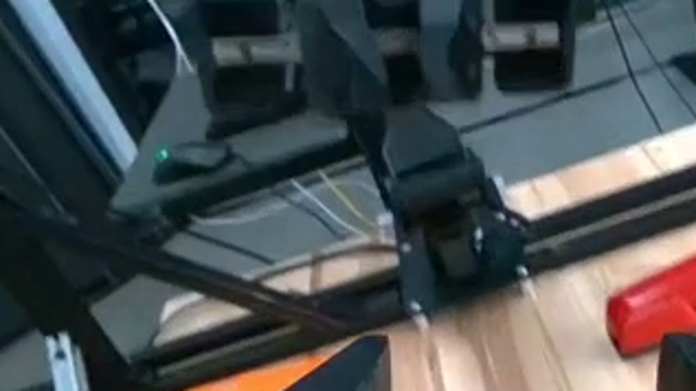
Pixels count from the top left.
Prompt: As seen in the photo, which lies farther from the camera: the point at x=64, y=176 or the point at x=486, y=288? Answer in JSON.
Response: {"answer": "point at x=64, y=176"}

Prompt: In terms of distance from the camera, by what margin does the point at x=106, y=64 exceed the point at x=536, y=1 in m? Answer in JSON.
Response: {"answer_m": 3.257}

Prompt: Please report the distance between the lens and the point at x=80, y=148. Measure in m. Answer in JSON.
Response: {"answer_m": 3.329}

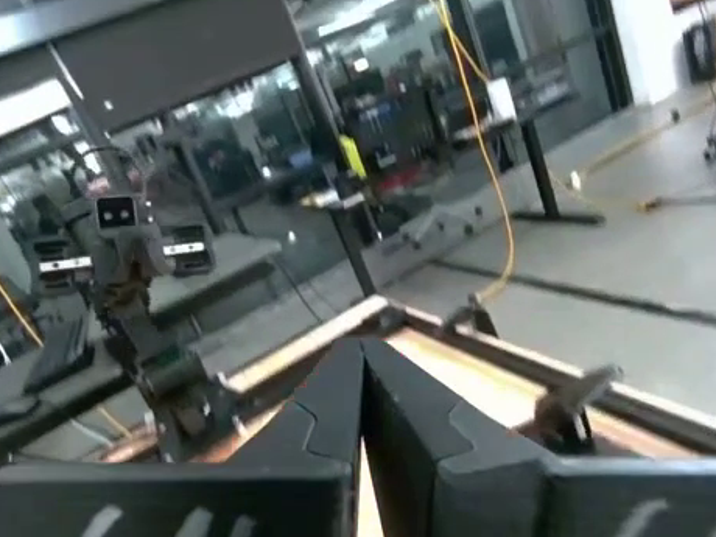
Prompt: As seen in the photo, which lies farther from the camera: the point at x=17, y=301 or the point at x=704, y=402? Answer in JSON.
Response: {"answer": "point at x=17, y=301"}

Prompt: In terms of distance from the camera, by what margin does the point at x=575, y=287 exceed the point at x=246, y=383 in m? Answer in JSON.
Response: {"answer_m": 1.682}

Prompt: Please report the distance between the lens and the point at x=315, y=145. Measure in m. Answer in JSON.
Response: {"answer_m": 3.809}

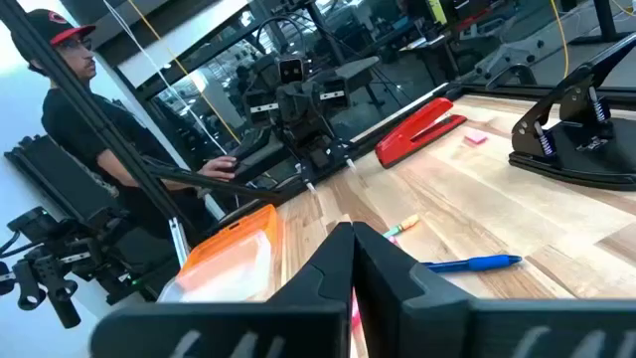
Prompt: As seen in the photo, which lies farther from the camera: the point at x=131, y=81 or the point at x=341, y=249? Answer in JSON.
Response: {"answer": "point at x=131, y=81"}

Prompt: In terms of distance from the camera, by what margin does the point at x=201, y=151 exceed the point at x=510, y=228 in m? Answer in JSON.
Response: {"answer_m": 3.400}

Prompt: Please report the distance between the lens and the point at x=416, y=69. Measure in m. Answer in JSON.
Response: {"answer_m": 3.573}

